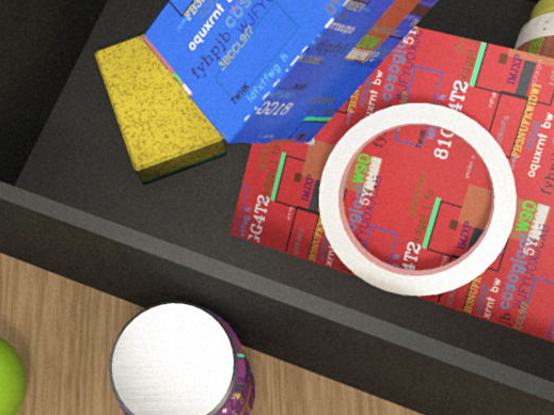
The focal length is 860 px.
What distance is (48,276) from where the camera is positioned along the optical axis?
21.74 inches

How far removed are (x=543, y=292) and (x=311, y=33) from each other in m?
0.190

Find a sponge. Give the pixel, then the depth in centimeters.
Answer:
(156, 113), 55.3 centimeters

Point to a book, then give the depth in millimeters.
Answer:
(444, 190), 453 millimeters

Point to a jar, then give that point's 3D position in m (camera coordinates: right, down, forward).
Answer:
(181, 376), at (-0.047, 0.083, 0.420)

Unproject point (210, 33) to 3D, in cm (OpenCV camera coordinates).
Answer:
(-2.9, -7.7, 38.0)

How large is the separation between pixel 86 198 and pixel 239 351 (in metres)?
0.182

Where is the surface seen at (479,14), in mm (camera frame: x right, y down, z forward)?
(140, -134, 600)

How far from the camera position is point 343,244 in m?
0.435

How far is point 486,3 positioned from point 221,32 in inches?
11.38

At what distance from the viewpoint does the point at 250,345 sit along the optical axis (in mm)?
519

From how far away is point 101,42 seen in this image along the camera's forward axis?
0.605 m

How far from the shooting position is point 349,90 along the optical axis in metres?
0.425

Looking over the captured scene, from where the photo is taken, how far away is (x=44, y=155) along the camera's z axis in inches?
22.74

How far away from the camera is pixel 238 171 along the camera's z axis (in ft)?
1.864

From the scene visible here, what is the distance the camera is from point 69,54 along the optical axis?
58.6 cm
